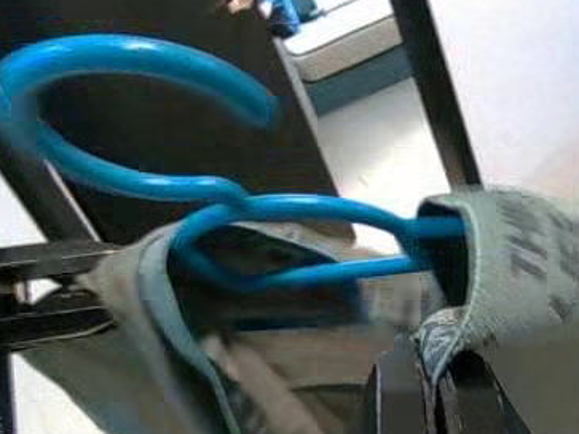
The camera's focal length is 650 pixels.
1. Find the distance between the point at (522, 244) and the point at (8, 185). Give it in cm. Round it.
108 centimetres.
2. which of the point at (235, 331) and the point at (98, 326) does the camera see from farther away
The point at (98, 326).
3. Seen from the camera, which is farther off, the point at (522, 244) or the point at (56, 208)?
The point at (56, 208).
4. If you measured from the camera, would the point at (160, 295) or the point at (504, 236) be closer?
The point at (504, 236).
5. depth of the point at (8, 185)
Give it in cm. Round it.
107 centimetres.
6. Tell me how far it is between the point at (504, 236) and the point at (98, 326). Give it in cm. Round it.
17 centimetres.
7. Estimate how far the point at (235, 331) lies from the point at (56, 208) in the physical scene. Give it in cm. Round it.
102 centimetres.
